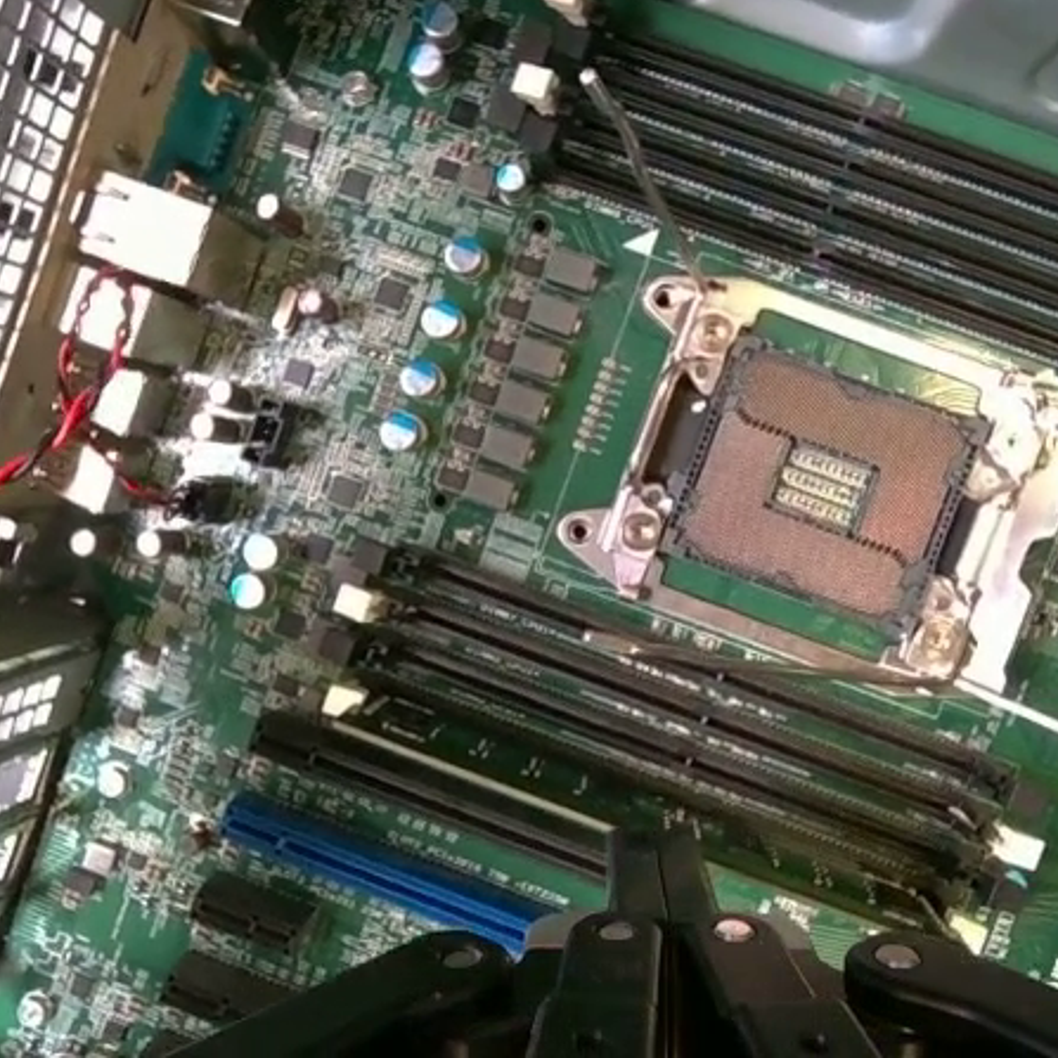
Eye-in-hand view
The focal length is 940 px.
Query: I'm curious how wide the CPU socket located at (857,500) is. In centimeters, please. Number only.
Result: 8.6
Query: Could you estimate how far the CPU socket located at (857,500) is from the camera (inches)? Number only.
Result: 8.2
